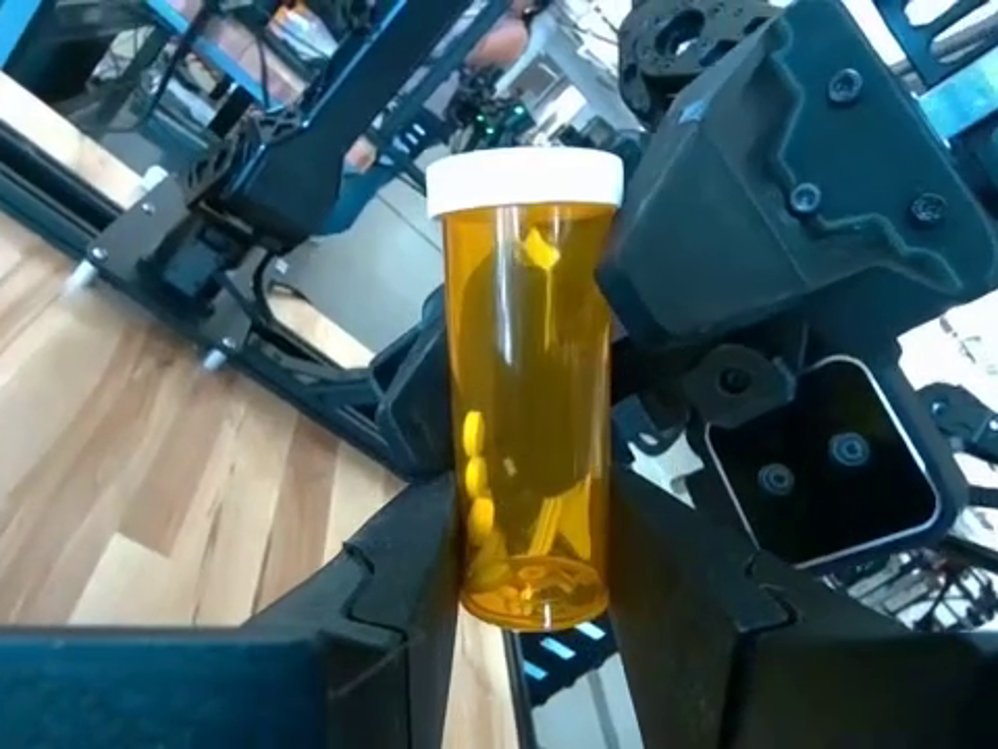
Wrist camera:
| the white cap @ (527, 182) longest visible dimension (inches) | 1.0 |
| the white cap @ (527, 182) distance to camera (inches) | 3.4 |
